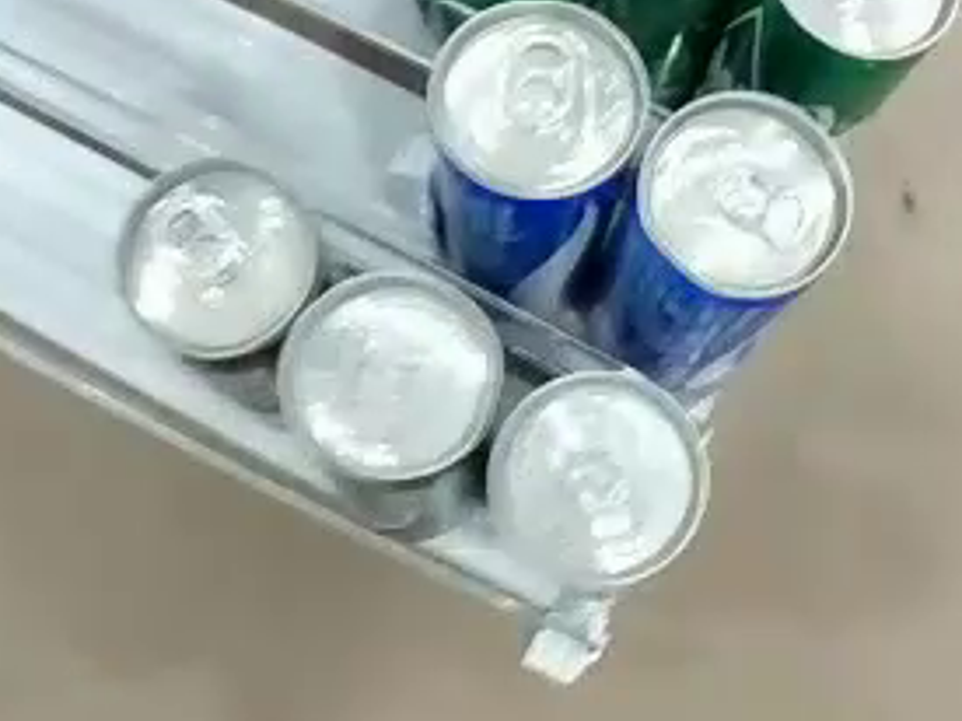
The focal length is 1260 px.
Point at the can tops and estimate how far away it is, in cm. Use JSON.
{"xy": [599, 474], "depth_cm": 30.0}
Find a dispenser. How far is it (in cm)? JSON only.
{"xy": [40, 29], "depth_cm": 40.6}
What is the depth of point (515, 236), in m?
0.318
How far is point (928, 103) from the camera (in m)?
0.455
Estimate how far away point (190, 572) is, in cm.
40.7
